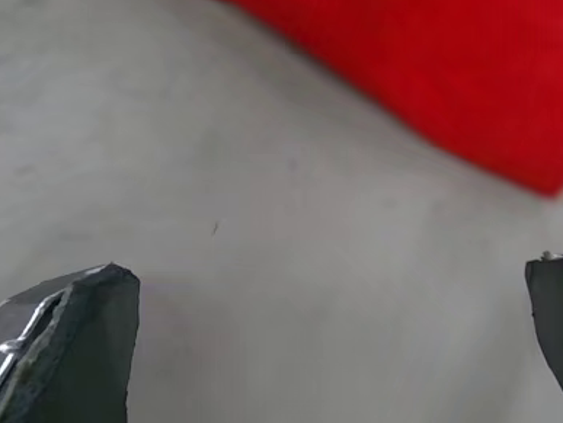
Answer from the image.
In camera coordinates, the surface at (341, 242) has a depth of 4.8 inches.
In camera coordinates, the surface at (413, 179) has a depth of 5.3 inches.
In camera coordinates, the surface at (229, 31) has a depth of 5.4 inches.
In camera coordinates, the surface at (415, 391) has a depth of 4.3 inches.
